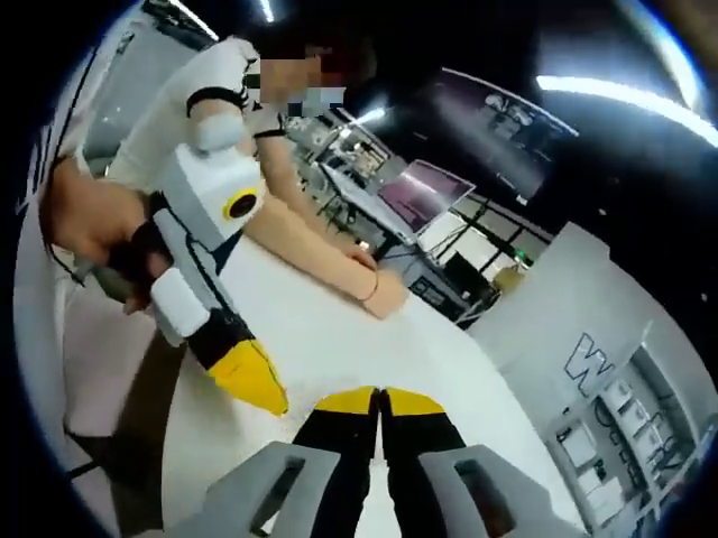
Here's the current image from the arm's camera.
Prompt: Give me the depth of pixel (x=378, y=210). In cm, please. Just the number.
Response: 66.3

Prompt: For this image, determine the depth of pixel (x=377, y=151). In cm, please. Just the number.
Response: 459.9

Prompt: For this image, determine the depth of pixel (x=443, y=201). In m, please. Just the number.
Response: 0.619

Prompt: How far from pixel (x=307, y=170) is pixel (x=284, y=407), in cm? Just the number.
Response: 465.5

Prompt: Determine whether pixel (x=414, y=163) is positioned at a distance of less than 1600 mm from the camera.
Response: Yes.

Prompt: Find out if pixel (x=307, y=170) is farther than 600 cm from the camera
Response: No.

